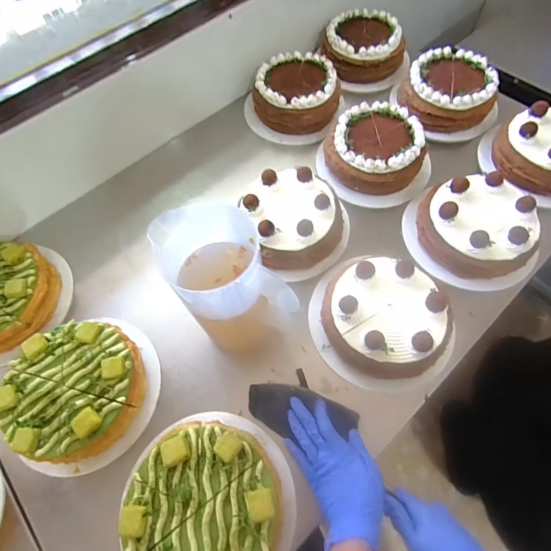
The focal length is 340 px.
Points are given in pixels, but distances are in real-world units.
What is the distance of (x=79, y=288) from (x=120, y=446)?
273mm

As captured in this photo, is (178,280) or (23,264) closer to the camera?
(178,280)

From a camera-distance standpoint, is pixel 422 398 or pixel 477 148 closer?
pixel 422 398

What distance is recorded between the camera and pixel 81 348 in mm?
464

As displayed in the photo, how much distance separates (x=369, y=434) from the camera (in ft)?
1.515

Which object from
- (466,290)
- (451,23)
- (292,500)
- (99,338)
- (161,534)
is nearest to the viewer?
(161,534)

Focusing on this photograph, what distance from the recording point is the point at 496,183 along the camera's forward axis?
549 millimetres

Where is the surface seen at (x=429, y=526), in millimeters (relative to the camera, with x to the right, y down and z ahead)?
(174, 283, 387)

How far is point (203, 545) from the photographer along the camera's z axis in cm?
36.8

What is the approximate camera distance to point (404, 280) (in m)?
0.491

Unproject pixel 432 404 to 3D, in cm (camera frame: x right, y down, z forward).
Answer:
(52.0, 42.6, 113.8)

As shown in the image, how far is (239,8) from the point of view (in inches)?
24.95

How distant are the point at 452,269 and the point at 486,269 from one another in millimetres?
46

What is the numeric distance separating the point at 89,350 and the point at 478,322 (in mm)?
565

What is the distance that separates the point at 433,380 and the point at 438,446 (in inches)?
31.16

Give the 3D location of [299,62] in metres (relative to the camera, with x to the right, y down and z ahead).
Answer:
(0.050, -0.443, 0.716)

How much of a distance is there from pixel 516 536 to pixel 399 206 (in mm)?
758

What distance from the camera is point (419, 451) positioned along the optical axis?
1.092 metres

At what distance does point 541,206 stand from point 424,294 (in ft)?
0.999

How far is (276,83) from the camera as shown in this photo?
0.682 meters

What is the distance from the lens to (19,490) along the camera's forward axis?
45.0cm

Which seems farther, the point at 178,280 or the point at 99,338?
the point at 99,338

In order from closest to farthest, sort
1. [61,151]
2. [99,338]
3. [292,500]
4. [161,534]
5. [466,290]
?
[161,534], [292,500], [99,338], [466,290], [61,151]
